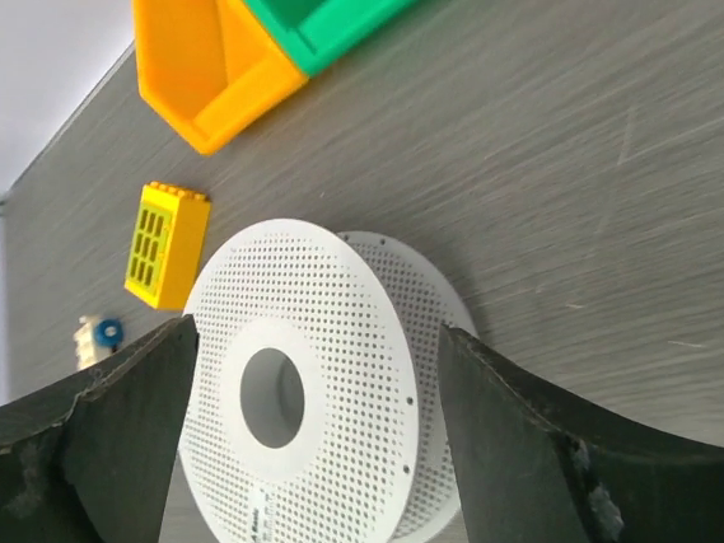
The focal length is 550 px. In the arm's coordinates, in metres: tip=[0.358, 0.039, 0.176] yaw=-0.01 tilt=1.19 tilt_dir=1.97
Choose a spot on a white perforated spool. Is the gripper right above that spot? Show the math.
White perforated spool: pixel (424, 298)
Spot straight below the gripper: (557, 343)
Error right in the image ≈ -0.072 m
Error up in the image ≈ 0.026 m
Image right, in the arm's axes = (cos(yaw), sin(yaw)) = (cos(-0.01), sin(-0.01)) = (1.000, -0.010)
Image up, in the arm's axes = (-sin(yaw), cos(yaw)) = (0.010, 1.000)
Move = error right · image right + error up · image up = -0.072 · (1.000, -0.010) + 0.026 · (0.010, 1.000) = (-0.072, 0.027) m
New position = tip + move = (0.358, 0.039) + (-0.072, 0.027) = (0.286, 0.066) m
Length of the move = √((-0.072)² + 0.027²) = 0.077 m
Lined up (within 0.02 m)? 0.077 ≥ 0.02, so no
